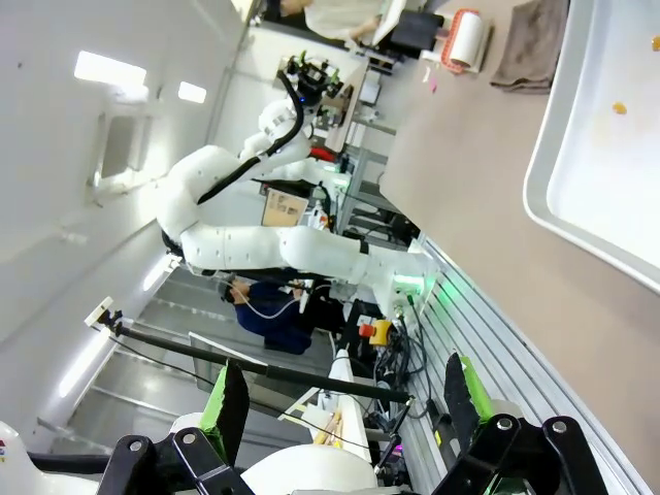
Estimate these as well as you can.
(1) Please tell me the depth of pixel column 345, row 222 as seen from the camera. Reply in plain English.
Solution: I'd estimate 8.0 feet.
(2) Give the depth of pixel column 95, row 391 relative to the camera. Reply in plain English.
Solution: It's about 8.9 feet away.
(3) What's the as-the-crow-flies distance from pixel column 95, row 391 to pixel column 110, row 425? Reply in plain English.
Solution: Approximately 1.3 feet.
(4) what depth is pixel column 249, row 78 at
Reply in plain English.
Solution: 16.3 feet or so.
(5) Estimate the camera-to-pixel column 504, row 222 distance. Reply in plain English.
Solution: Pixel column 504, row 222 sits about 1.5 feet away.
